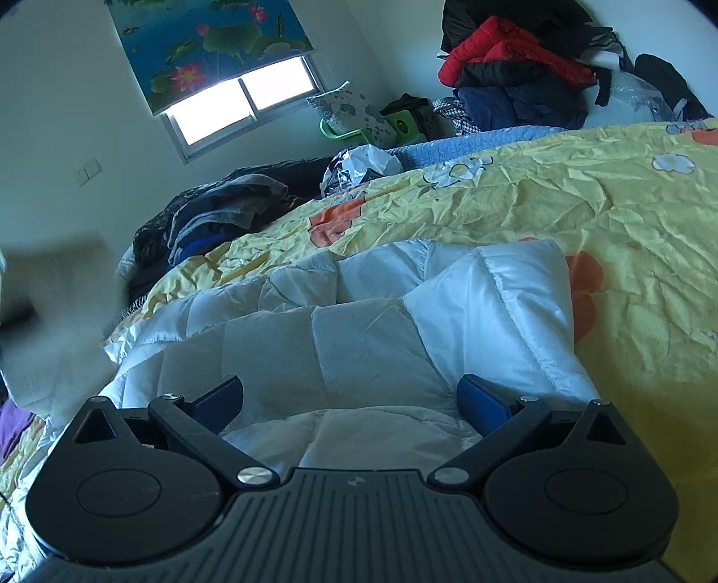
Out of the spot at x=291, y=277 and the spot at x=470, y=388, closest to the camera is the spot at x=470, y=388.
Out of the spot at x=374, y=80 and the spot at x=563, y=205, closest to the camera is the spot at x=563, y=205.
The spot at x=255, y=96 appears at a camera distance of 1.9 meters.
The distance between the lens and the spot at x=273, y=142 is 2.0 meters.
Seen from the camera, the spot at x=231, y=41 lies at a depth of 1.6 meters.
